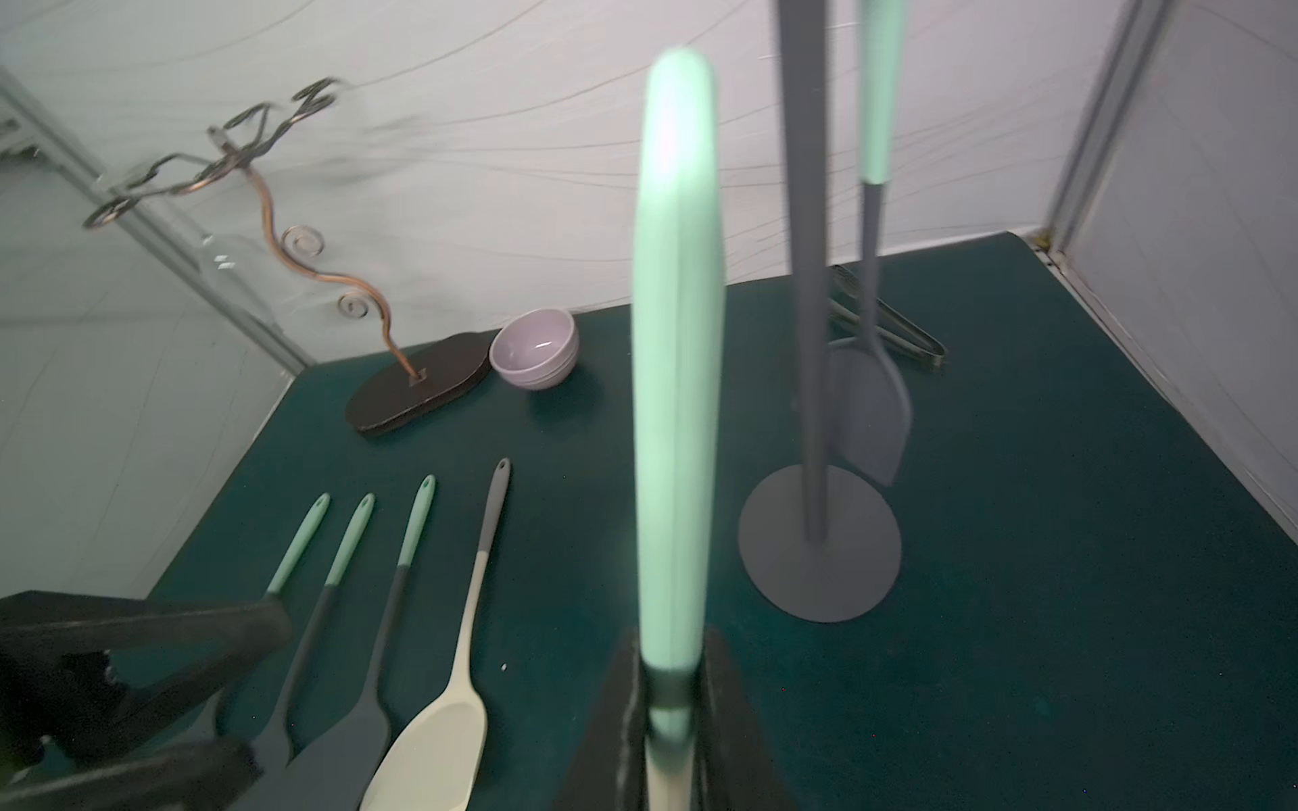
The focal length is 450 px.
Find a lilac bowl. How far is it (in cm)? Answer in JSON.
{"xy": [534, 347], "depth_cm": 63.2}
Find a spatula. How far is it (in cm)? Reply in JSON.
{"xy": [426, 775], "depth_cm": 35.1}
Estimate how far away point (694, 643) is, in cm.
7.2
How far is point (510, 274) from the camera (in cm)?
67.5
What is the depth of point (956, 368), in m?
0.494
